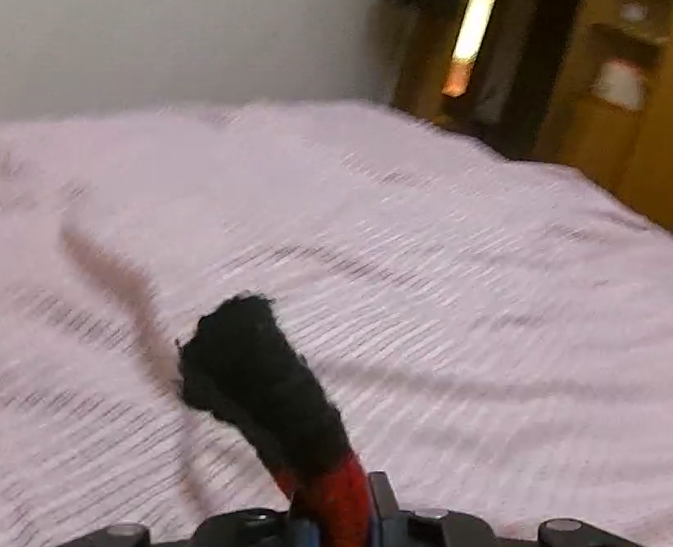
Where in the image do you see the sheet, and how far from the camera (in m)? (Use 'can't see it' if it's out of view.)
(572, 342), 0.572 meters

Give a pixel on the red sleeve, and its distance along the optical axis in m. (Use 'can't see it' if it's out of view.)
(339, 514), 0.097 meters

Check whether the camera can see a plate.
No

